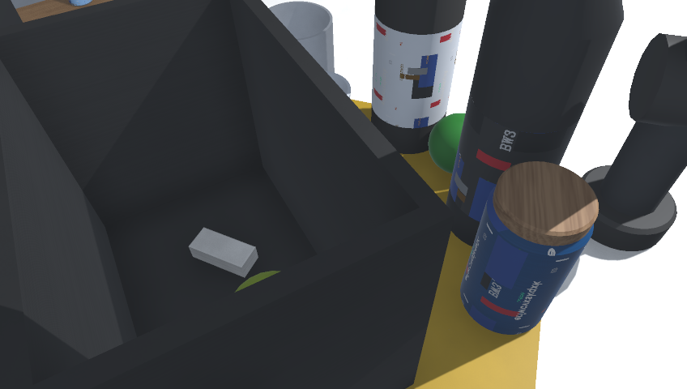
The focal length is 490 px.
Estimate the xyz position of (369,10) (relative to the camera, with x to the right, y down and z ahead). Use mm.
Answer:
(41, -296, 797)

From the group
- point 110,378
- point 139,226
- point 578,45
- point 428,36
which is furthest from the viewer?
point 139,226

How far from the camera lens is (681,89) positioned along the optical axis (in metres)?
0.361

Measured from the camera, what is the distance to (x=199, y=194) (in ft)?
1.763

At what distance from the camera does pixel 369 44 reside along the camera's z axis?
733 mm

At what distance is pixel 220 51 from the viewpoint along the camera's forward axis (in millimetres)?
441

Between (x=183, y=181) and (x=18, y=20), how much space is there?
0.616 meters

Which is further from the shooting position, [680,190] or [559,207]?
[680,190]

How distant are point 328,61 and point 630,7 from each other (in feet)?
1.770

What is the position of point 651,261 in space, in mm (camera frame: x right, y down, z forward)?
(297, 64, 476)

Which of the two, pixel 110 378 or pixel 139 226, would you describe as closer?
pixel 110 378

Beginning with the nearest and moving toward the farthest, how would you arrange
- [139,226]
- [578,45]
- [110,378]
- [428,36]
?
[110,378] < [578,45] < [428,36] < [139,226]

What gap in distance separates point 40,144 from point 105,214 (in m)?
0.141

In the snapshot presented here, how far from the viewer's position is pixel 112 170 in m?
0.469

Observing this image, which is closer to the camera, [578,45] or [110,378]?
[110,378]

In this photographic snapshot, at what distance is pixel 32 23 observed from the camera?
0.361 metres

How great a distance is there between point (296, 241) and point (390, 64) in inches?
7.96

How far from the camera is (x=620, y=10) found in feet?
1.044

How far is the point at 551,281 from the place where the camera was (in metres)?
0.360

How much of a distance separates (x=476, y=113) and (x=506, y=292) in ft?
0.466

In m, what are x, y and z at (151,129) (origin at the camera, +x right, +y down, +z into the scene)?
(-0.179, -0.061, 0.460)

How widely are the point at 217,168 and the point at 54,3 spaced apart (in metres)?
1.492

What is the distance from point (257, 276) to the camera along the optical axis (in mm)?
388
